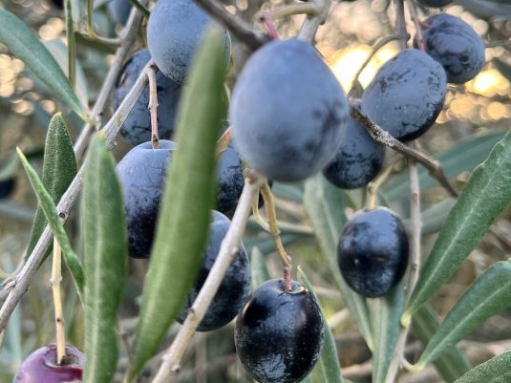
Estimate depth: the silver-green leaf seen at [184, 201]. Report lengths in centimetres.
Approx. 15.3 centimetres.
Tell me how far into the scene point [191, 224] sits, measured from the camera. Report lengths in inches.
Approx. 6.1 inches.
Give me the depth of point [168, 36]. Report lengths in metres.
Approx. 0.229 metres.
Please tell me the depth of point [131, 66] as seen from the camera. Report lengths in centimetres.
Approx. 27.1 centimetres.
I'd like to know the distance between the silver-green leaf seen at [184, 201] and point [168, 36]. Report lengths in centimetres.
Approx. 8.1 centimetres.
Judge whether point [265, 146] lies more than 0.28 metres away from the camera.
No.
